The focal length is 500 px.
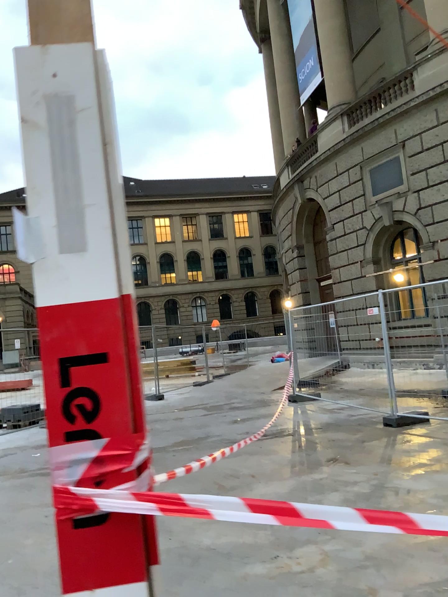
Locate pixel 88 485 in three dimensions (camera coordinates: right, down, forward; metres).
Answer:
(-0.24, 0.34, 0.88)

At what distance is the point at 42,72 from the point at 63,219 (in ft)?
0.97

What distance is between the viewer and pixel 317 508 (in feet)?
13.3

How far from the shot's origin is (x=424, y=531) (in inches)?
135

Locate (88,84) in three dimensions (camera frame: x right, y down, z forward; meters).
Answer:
(-0.25, -0.39, 0.93)

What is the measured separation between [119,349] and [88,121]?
1.41ft

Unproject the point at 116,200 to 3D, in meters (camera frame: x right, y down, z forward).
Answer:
(-0.20, -0.17, 0.93)

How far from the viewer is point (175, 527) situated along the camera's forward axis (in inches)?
154

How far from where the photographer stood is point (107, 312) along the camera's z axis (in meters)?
0.90

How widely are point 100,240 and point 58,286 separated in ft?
0.38

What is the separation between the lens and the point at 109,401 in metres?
0.88

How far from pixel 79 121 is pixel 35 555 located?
349 centimetres

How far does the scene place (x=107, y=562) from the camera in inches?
34.1

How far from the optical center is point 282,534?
11.8 ft

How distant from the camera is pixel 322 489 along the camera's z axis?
4.47 m

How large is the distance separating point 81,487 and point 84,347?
0.81 ft

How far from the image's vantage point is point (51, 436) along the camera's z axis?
904 mm
